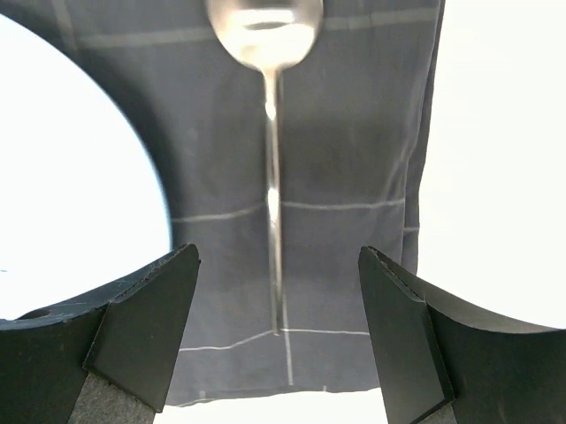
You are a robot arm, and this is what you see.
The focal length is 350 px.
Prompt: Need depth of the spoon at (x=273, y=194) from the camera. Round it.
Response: It's about 19 cm away.

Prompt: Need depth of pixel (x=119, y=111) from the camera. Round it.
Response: It's about 15 cm away.

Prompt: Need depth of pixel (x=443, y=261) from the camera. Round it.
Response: It's about 22 cm away.

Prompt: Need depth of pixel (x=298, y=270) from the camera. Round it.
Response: It's about 21 cm away.

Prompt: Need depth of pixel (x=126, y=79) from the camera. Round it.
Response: It's about 17 cm away.

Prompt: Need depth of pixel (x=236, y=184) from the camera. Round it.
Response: It's about 19 cm away.

